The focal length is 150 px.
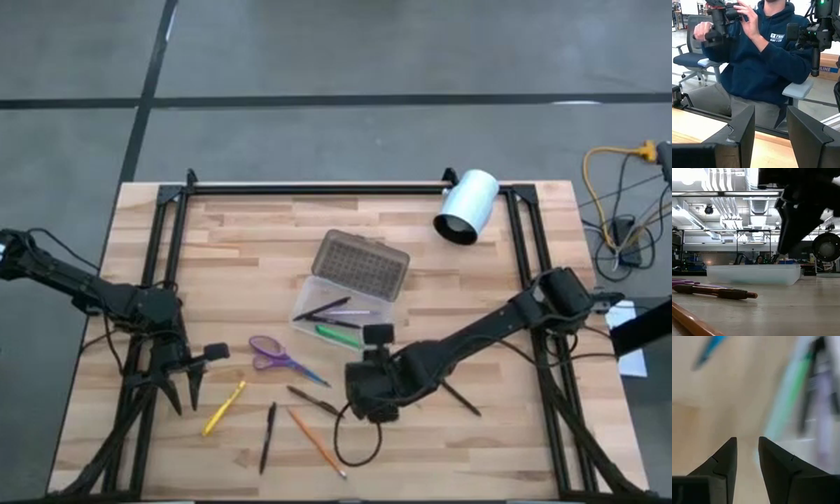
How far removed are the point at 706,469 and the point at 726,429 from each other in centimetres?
10.7

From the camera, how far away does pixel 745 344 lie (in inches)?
7.01

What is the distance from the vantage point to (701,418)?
6.04 inches

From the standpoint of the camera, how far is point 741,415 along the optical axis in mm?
174

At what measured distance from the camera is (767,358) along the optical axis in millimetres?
188

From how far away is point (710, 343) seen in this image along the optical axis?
6.16 inches

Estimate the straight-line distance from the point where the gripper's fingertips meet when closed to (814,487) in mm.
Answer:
64

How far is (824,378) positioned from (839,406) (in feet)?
0.162

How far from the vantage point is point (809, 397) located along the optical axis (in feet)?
0.705

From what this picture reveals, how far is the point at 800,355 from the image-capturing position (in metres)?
0.210

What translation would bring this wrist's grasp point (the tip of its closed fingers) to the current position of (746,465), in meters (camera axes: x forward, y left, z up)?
(0.065, 0.008, -0.035)

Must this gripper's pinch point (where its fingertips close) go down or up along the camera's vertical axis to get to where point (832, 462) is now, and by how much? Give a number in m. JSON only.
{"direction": "down", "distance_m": 0.044}

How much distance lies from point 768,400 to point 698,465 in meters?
0.109

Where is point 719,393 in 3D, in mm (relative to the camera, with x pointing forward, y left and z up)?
(163, 40, 29)

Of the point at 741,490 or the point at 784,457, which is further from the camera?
the point at 741,490

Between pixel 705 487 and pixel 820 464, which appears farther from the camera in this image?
pixel 820 464

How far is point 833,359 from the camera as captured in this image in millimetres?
236

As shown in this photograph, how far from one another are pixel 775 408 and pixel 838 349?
0.141 m

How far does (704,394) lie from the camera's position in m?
0.155

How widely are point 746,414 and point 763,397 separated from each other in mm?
31

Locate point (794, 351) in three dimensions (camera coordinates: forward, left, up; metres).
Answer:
(0.205, -0.049, 0.090)

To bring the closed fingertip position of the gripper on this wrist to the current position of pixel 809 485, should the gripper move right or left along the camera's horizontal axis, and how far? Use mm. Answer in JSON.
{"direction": "right", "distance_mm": 21}

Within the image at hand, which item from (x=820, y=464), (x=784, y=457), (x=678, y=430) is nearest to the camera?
(x=784, y=457)

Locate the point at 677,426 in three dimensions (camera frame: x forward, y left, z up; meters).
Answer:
(0.142, 0.078, -0.006)

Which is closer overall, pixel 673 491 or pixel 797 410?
pixel 673 491

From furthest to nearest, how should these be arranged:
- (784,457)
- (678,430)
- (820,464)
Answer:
1. (820,464)
2. (678,430)
3. (784,457)

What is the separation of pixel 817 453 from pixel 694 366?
19.6 centimetres
